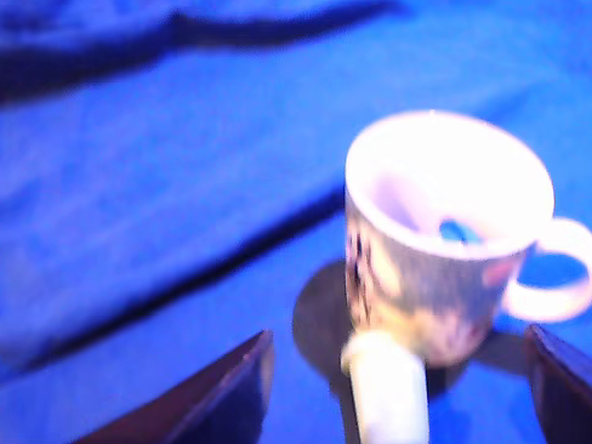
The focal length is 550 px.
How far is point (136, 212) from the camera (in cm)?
28.8
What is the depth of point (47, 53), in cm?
33.4
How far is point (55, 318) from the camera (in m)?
0.224
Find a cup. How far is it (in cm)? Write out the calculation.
Location: (423, 169)
Opposite edges: (473, 118), (473, 349)
Size in pixels = 349 − 118 = 231 px
Real size ≈ 10.3 cm
Depth = focal length × real size ÷ size in pixels = 550 × 10.3 ÷ 231 = 24.5 cm
